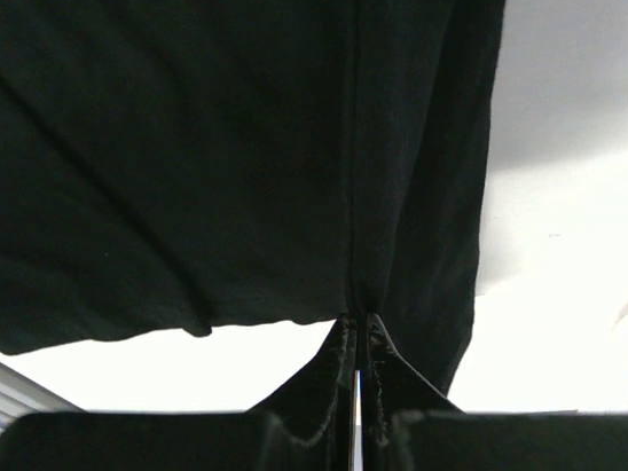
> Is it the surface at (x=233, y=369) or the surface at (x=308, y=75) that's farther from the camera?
surface at (x=233, y=369)
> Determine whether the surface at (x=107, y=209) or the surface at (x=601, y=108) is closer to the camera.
surface at (x=601, y=108)
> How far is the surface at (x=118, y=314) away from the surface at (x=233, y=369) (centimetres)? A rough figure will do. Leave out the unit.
9
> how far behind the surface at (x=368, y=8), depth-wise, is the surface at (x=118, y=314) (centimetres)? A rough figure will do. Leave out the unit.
14
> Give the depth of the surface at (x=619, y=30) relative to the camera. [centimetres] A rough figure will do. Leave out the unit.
14
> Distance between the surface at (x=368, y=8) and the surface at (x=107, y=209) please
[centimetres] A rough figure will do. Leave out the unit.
13
